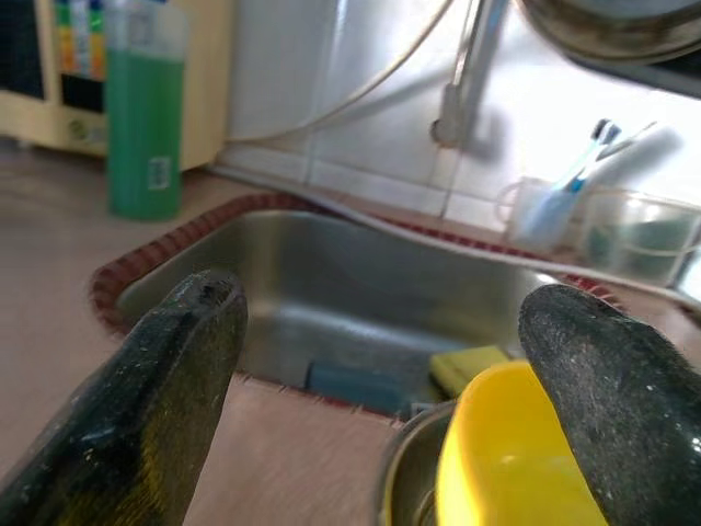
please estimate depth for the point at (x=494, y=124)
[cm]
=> About 55cm from the camera.
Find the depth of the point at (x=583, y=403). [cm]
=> That's 8cm.
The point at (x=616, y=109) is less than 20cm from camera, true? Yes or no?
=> No
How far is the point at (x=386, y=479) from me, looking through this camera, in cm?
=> I'd estimate 15cm.
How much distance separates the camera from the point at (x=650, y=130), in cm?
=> Depth: 53cm.
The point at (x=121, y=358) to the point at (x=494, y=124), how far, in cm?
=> Looks like 57cm.
